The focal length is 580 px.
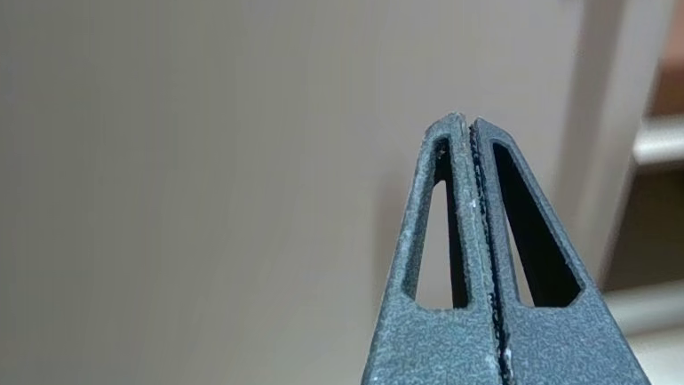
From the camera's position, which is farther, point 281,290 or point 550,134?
point 281,290

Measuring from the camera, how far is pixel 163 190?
18.78 inches

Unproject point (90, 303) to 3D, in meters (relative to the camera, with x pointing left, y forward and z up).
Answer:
(0.223, 0.556, -0.099)

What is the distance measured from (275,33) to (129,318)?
1.068ft

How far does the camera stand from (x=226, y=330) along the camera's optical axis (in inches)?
23.88

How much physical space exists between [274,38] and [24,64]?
16.0 cm

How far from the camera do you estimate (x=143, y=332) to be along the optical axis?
1.945ft

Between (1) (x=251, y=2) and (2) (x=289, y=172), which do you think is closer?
(1) (x=251, y=2)

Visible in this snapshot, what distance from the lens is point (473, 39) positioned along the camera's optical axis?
16.31 inches

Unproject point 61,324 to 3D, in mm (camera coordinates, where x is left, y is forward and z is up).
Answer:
(253, 570, -119)

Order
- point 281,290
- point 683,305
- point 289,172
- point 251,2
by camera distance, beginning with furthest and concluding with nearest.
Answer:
point 683,305 → point 281,290 → point 289,172 → point 251,2

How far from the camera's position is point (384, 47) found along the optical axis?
1.351 feet

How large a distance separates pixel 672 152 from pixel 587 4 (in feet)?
1.07

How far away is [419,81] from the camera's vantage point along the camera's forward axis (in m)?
0.43

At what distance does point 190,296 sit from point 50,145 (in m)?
0.19

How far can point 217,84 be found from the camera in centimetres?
41.8

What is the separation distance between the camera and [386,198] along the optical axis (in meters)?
0.51

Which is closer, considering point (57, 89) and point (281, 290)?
point (57, 89)

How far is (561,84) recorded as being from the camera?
449mm

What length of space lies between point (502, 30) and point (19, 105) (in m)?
0.34

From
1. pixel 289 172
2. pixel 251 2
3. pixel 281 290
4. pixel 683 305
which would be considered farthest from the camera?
pixel 683 305

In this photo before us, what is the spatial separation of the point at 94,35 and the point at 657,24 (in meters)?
0.41

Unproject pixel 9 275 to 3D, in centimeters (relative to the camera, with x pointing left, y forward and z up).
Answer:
(27.3, 52.0, -6.7)
